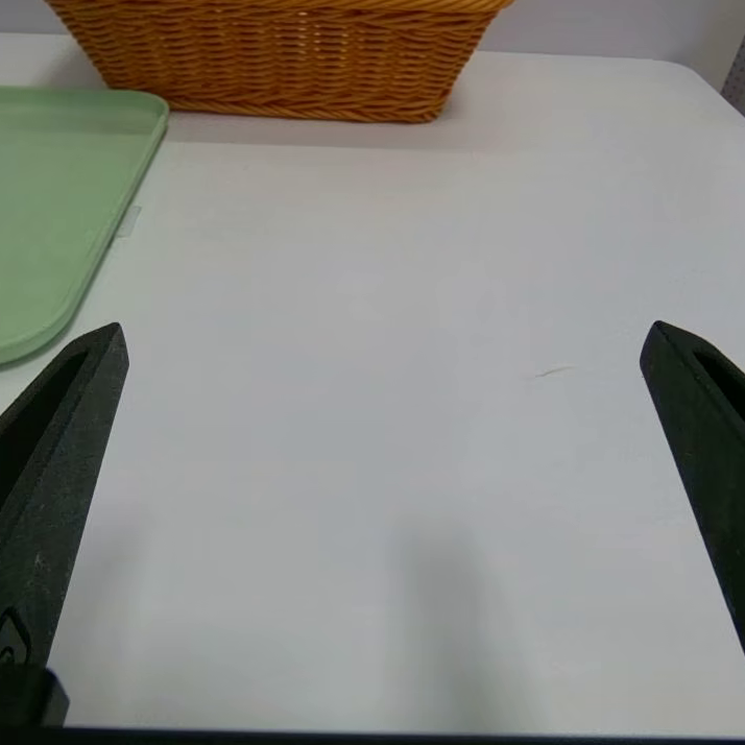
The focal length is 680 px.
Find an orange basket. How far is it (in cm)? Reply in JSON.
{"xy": [353, 57], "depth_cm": 41.0}
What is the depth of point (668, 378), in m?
0.110
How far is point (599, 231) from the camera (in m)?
0.357
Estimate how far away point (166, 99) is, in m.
0.452
